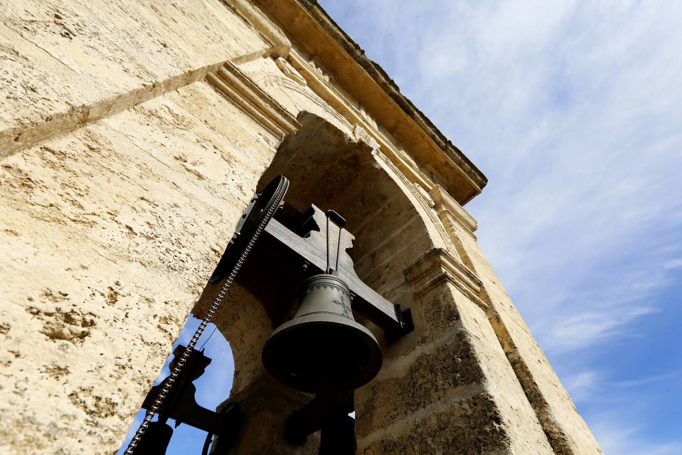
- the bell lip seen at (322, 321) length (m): 0.65
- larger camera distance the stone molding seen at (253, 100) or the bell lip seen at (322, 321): stone molding
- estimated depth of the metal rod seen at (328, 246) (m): 3.13
